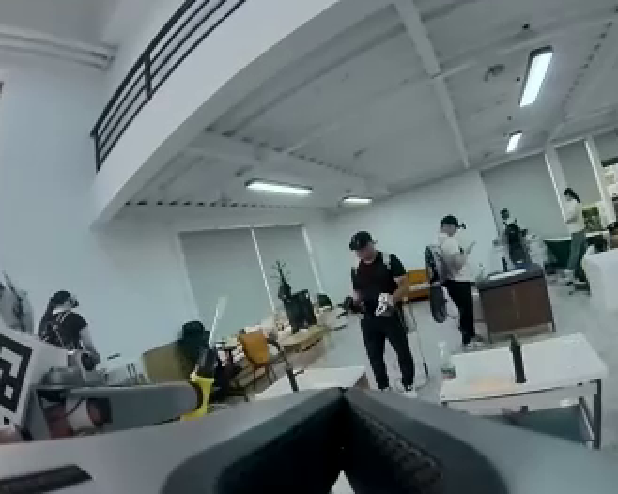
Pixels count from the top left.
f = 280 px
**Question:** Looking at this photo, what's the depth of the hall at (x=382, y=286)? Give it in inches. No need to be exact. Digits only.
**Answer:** 91

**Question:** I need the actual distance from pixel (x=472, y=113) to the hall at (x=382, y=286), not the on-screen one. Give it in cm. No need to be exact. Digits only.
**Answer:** 269

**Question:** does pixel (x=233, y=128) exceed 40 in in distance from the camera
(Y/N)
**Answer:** Y.

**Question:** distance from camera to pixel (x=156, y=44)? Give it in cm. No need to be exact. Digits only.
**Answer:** 230

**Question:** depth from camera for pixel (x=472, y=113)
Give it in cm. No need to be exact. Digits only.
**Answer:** 312

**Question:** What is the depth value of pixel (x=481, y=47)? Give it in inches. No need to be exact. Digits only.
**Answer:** 73

